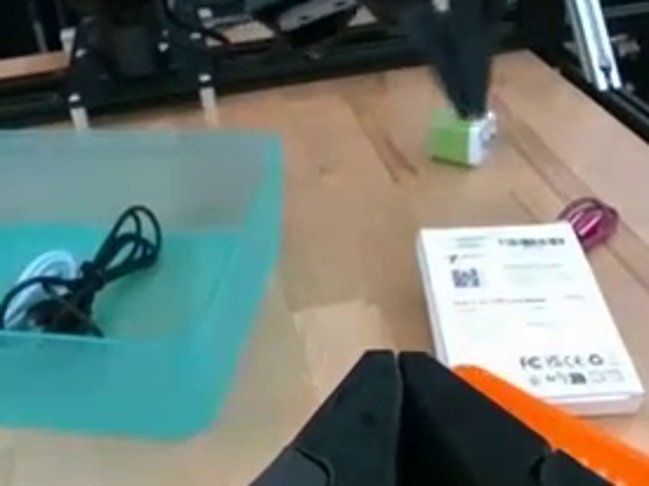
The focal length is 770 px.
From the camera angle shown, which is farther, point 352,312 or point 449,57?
point 352,312

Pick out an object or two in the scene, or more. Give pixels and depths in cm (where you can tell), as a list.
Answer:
- teal bin (15, 274)
- black coiled cable (71, 286)
- purple strap (591, 218): 45.9 cm

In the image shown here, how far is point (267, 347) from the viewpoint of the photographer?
0.397 m

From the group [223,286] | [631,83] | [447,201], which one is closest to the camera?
[223,286]

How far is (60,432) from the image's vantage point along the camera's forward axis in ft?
1.166

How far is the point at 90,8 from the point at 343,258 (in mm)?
323

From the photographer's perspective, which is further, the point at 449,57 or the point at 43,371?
the point at 449,57

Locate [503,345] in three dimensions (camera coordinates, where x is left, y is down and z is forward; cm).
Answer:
(-8.4, 4.8, 35.6)

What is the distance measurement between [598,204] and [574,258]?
0.087m

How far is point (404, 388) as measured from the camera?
9.1cm

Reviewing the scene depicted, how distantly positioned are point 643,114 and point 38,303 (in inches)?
18.16

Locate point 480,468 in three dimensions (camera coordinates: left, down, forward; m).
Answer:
(-0.015, 0.021, 0.071)

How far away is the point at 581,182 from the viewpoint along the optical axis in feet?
1.687

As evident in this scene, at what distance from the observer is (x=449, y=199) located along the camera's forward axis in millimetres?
507

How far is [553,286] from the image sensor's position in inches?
15.13

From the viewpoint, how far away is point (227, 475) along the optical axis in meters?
0.329

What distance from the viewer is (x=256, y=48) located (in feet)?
2.303

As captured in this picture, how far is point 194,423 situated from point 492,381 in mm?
135
